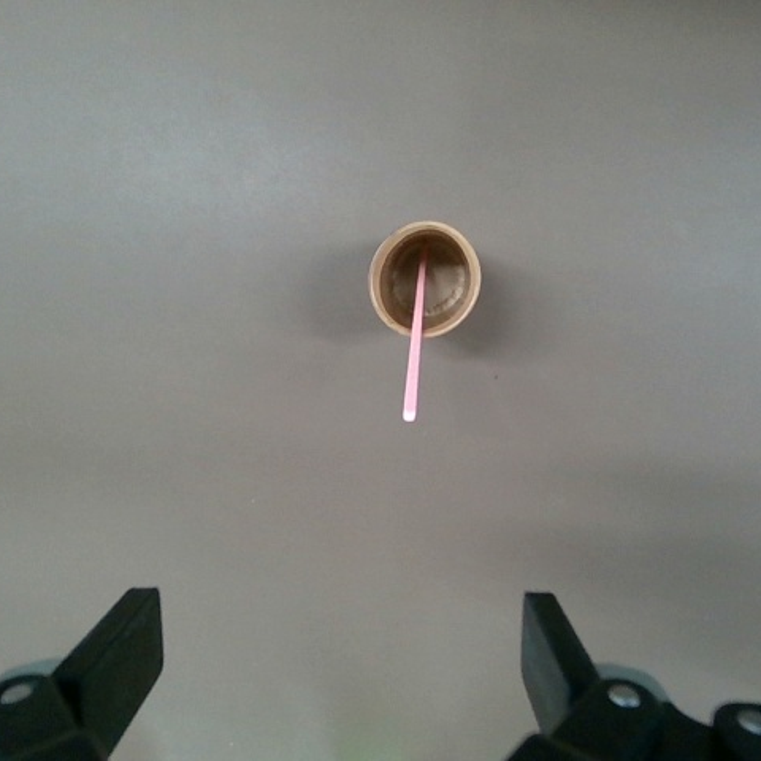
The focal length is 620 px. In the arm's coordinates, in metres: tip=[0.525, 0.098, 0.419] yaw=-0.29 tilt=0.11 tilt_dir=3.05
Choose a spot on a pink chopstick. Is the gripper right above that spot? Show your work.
Pink chopstick: pixel (422, 270)
Going straight down, the gripper lands at: (419, 384)
Offset right in the picture ~ 0.006 m
Offset up in the picture ~ 0.103 m
Picture right, in the arm's axes = (cos(yaw), sin(yaw)) = (cos(-0.29), sin(-0.29)) = (0.958, -0.286)
Picture up, in the arm's axes = (-sin(yaw), cos(yaw)) = (0.286, 0.958)
Move = offset right * picture right + offset up * picture up = 0.006 * (0.958, -0.286) + 0.103 * (0.286, 0.958) = (0.035, 0.097) m
Goal = tip + move = (0.525, 0.098) + (0.035, 0.097) = (0.560, 0.195) m
Distance to move = sqrt(0.035**2 + 0.097**2) = 0.103 m
Lined up (within 0.02 m)? 0.103 >= 0.02, so no
